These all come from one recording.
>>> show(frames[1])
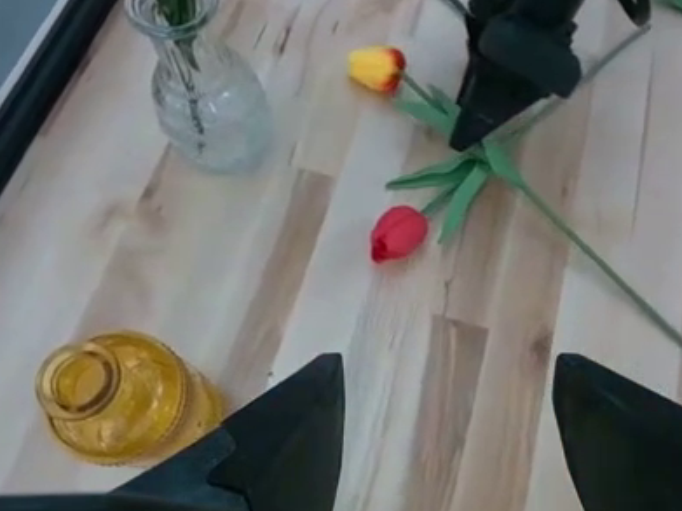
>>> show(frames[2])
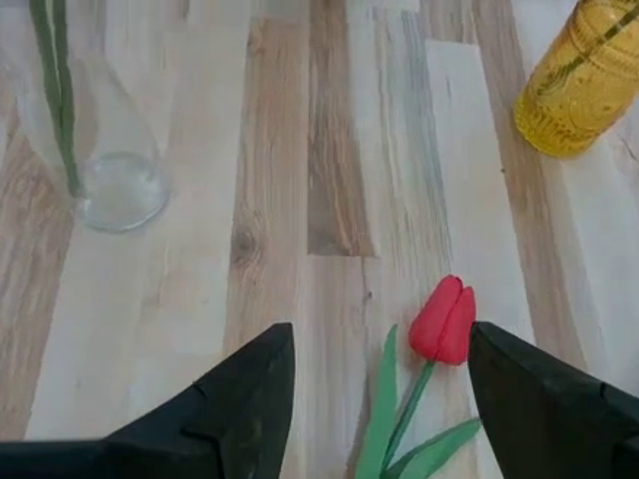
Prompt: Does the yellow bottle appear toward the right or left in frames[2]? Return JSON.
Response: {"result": "right"}

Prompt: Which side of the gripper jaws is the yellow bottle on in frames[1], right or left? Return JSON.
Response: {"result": "left"}

